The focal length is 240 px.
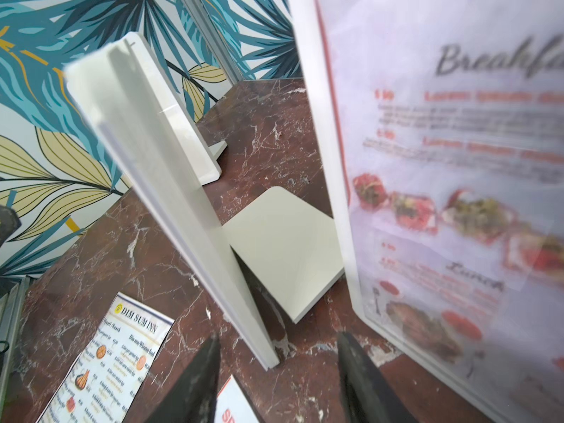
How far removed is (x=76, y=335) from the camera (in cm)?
35.2

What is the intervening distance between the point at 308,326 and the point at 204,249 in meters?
0.143

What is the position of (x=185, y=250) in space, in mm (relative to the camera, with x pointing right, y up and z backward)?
(-42, -16, -102)

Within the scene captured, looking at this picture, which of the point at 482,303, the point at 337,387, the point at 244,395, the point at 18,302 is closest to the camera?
the point at 482,303

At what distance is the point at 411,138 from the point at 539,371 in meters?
0.099

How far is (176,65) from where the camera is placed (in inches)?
24.82

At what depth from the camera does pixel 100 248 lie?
477 mm

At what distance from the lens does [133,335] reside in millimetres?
300

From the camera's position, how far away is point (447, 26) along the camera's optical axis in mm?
53

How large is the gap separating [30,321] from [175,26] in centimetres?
68.5

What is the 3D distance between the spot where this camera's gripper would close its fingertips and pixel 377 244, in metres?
0.065

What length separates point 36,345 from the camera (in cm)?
38.6

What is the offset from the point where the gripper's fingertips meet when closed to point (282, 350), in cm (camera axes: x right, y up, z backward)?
(0.1, -6.4, -11.5)

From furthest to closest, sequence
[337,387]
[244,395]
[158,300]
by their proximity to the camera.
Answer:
1. [158,300]
2. [244,395]
3. [337,387]

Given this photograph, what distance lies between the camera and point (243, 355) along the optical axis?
0.224 m

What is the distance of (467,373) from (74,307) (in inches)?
20.81

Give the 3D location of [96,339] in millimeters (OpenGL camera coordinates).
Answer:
(-252, -161, -318)

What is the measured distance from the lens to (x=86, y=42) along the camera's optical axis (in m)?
0.505

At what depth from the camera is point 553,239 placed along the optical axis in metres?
0.063

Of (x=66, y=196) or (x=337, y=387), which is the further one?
(x=66, y=196)

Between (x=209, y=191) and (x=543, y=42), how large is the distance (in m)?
0.405

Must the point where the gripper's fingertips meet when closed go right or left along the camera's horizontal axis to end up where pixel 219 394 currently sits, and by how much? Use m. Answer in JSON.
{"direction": "left", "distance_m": 0.055}

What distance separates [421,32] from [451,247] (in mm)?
68

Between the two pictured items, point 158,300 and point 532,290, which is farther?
point 158,300

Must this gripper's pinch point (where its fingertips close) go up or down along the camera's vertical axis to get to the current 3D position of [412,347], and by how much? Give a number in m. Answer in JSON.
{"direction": "down", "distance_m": 0.033}

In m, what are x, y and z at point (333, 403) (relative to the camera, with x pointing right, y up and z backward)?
(0.037, -0.129, -0.175)
